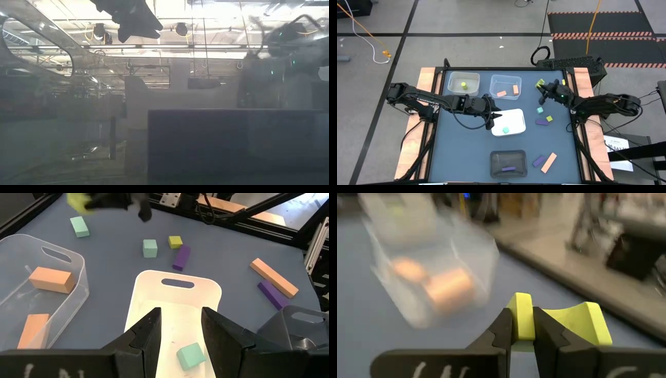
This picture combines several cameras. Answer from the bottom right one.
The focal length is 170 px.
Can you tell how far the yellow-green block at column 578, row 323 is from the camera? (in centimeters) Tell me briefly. Looks like 10.7 centimeters.
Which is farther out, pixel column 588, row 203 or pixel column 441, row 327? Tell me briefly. Pixel column 588, row 203, by depth.
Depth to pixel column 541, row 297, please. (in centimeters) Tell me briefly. Estimated at 26.8 centimeters.
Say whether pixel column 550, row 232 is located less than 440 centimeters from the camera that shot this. Yep.
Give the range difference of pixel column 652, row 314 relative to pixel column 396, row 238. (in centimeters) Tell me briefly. 108.3 centimeters, approximately.
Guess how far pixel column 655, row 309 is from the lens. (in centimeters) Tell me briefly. The depth is 151.3 centimeters.
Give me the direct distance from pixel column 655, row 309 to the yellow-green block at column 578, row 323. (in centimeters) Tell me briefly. 196.5 centimeters
